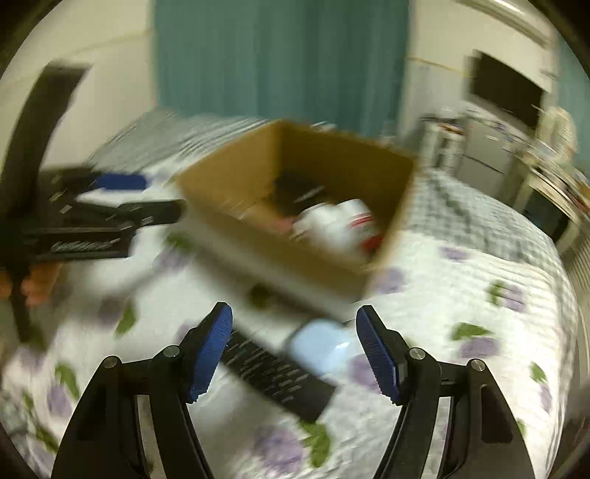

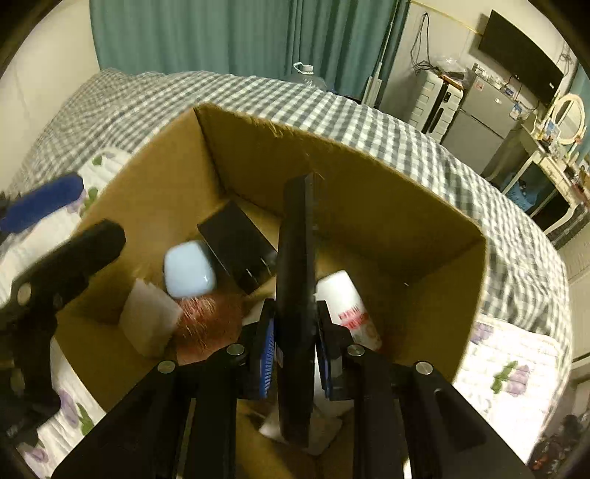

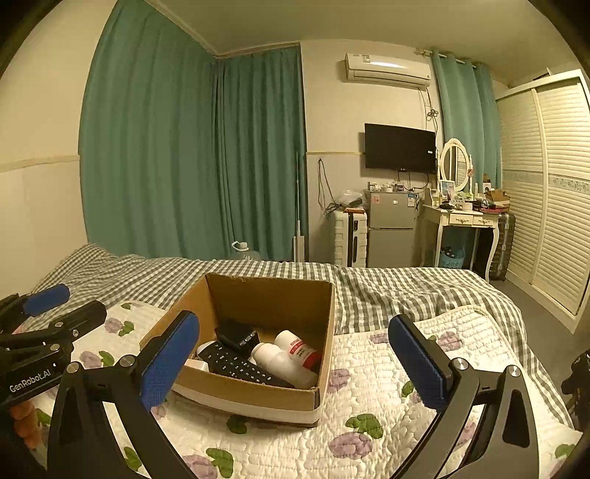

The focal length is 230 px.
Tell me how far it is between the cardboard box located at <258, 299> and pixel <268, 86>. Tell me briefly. Around 92.4in, point to point.
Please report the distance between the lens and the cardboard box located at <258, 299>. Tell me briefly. 14.7in or so.
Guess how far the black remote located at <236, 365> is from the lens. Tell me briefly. 10.8in.
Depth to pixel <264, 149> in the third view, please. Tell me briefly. Approximately 84.2in.
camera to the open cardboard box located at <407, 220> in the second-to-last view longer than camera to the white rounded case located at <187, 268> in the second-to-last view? No
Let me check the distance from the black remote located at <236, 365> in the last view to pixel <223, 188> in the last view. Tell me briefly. 87.9in or so.
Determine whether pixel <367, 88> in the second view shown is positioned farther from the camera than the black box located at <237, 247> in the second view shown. Yes
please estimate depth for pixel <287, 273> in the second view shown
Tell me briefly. 3.8in or so.
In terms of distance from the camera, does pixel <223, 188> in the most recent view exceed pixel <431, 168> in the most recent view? Yes
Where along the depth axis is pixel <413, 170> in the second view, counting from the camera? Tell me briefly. 9.5in.
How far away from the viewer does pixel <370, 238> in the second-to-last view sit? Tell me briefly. Depth: 6.7in.
